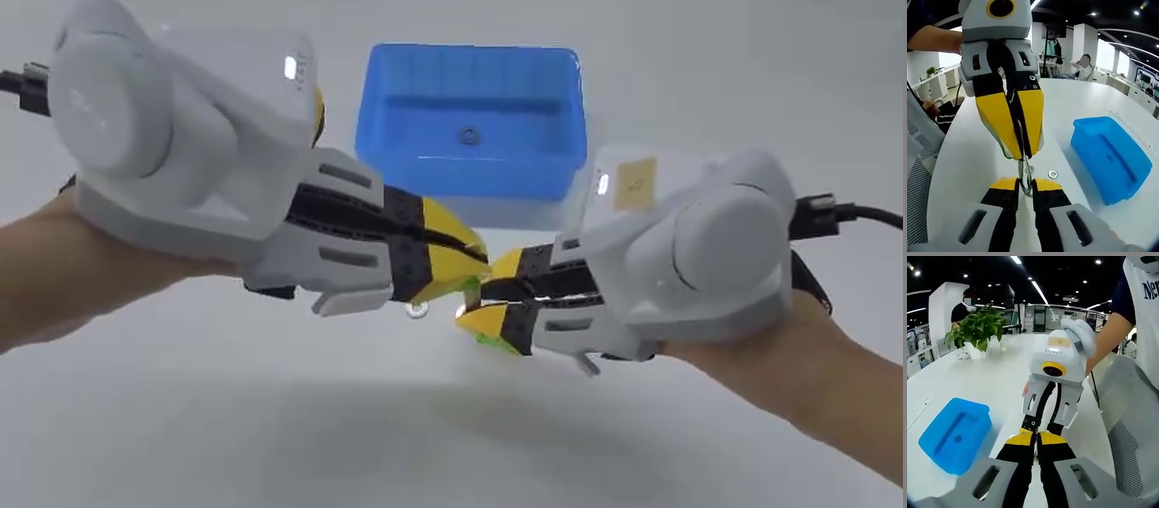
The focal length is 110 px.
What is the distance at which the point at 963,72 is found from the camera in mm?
73

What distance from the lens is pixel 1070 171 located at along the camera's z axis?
170 mm

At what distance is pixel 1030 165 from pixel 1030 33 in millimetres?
4168

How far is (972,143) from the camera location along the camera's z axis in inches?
8.08

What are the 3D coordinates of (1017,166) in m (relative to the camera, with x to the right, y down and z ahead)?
(-0.026, 0.067, 0.174)

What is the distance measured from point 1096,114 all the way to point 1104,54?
521.8 centimetres

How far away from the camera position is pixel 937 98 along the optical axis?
2.152 metres

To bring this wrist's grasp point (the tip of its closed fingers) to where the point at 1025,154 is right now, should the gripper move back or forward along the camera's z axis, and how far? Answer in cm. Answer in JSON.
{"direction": "back", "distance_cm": 4.8}

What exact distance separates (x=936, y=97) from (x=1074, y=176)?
3.476m

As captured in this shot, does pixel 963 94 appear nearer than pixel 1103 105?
No

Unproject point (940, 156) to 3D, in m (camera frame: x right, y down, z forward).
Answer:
(-0.190, 0.063, 0.162)

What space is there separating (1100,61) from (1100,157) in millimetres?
5241

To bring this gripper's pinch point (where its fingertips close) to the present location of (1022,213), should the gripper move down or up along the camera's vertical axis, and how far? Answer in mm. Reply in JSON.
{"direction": "down", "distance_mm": 50}

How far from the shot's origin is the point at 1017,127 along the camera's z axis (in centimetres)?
7.5

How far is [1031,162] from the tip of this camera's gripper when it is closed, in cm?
5.9

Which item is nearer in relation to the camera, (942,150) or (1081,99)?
(942,150)

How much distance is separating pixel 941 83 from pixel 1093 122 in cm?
334.9

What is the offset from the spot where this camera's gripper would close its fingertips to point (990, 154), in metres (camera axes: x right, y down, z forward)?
(-0.074, -0.011, 0.063)

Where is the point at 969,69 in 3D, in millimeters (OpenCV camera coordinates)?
(-53, -48, 74)

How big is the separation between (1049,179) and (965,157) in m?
0.156

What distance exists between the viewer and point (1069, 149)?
21.0cm

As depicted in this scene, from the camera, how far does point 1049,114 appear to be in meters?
0.312

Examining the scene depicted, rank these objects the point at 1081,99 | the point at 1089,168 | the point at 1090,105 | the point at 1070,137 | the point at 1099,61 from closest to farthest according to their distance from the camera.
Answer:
the point at 1089,168 → the point at 1070,137 → the point at 1090,105 → the point at 1081,99 → the point at 1099,61

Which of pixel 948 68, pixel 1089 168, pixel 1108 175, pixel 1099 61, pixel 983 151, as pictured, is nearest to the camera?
pixel 1108 175

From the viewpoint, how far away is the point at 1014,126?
72mm

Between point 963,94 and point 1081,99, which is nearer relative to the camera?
point 1081,99

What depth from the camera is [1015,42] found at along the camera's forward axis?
100mm
